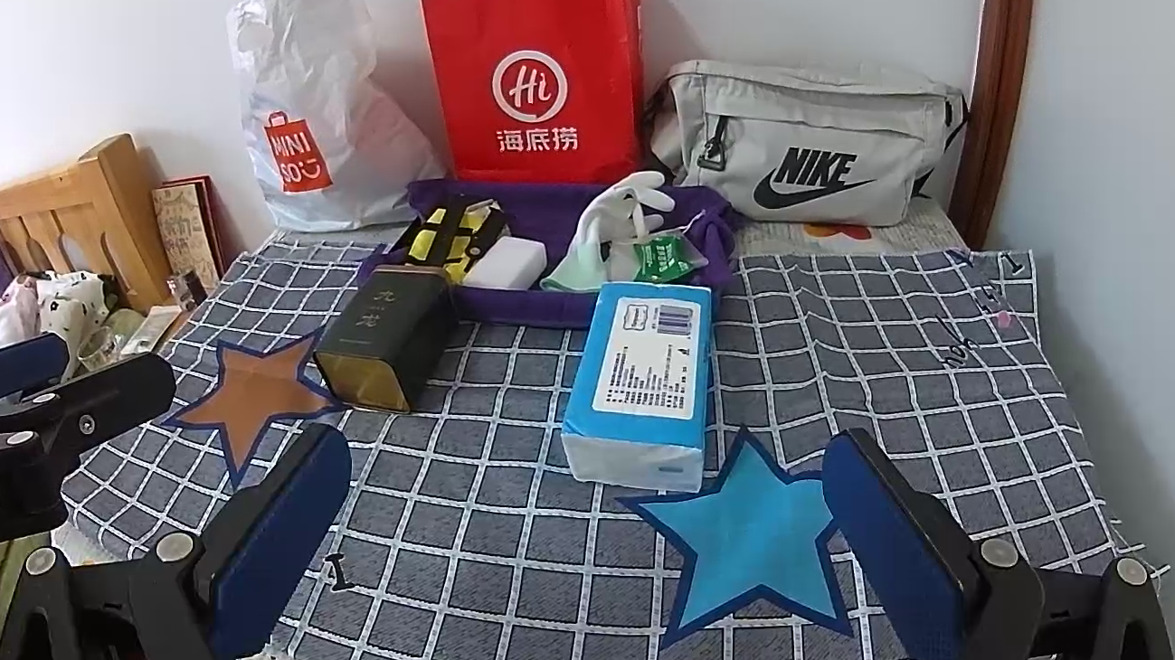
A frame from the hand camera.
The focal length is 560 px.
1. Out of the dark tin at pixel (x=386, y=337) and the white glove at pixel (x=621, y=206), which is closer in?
dark tin
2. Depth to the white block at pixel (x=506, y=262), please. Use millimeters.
534
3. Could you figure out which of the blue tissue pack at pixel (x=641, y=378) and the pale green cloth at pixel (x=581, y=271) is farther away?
pale green cloth
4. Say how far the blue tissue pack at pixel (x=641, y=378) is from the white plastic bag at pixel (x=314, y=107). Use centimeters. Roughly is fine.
46
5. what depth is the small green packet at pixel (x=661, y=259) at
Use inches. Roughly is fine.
20
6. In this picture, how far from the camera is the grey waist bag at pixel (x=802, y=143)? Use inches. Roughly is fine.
22
